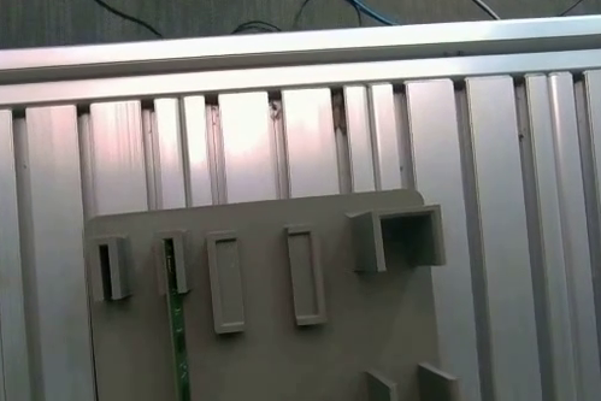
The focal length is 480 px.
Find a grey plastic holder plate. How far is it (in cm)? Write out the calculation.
Location: (288, 328)
Endpoints: (97, 379), (437, 349)
Apparent size = √((437 - 97)² + (379 - 349)²) = 341 px
Real size ≈ 20.6 cm
Depth = focal length × real size / apparent size = 480 × 20.6 / 341 = 29.0 cm
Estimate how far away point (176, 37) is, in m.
1.141
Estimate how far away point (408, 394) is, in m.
0.287
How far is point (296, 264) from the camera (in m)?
0.279
